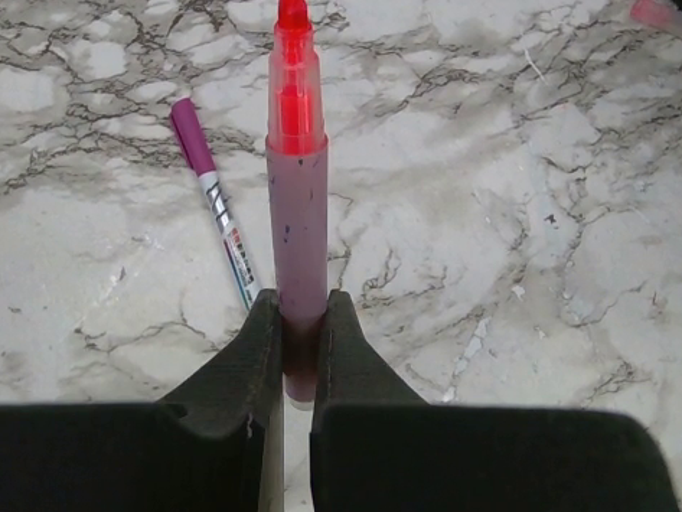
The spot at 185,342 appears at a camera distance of 0.298 m.
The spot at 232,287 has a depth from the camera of 0.303 m.
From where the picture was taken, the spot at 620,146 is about 0.340 m away.
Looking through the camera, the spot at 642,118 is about 0.343 m away.
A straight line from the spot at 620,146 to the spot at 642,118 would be 0.024 m long.
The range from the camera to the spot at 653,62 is 0.347 m.
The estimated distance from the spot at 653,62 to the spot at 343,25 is 0.196 m.
